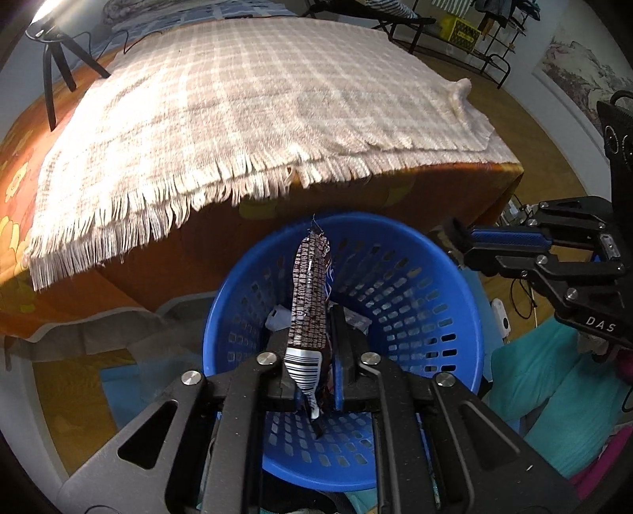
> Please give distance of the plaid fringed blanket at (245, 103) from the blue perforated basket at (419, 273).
24.9 centimetres.
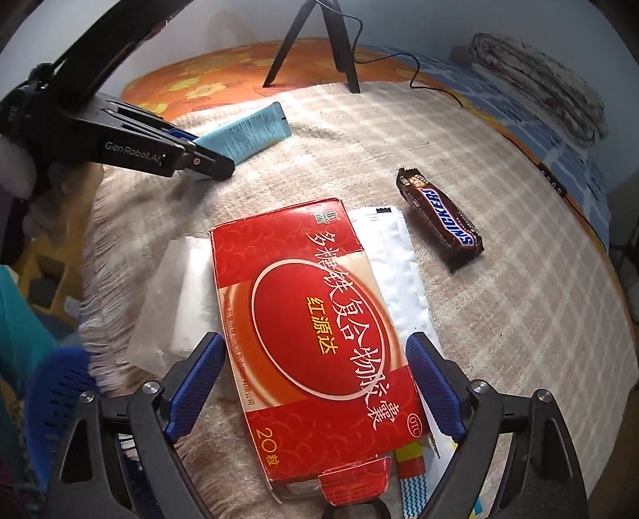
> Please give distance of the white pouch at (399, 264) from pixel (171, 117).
32.8 centimetres.
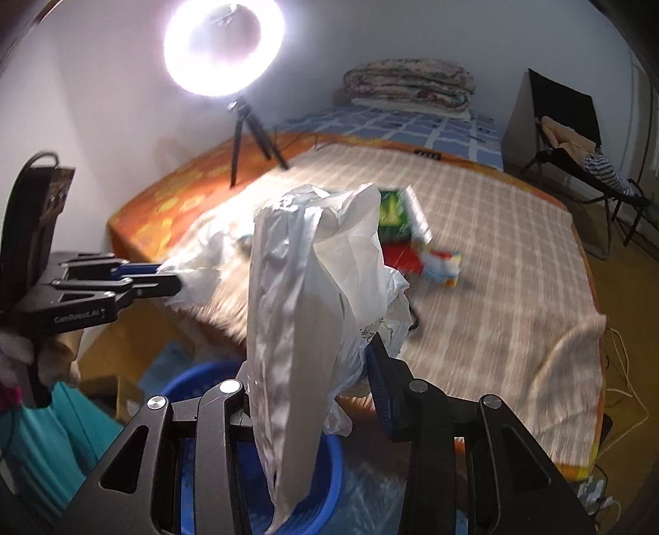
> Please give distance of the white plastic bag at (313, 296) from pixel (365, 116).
120.7 centimetres.
